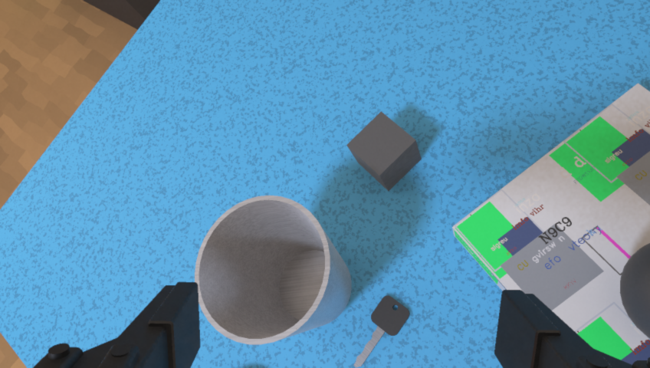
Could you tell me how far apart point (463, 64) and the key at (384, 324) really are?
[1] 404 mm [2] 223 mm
2
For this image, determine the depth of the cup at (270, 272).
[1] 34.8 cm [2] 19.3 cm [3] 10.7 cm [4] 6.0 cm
1
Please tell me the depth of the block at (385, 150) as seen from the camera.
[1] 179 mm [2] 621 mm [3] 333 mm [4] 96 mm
3
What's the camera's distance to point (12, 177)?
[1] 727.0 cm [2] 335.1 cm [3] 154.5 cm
3
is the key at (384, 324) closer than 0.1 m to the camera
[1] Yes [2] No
2
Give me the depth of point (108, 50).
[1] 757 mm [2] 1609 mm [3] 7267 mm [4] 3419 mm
2
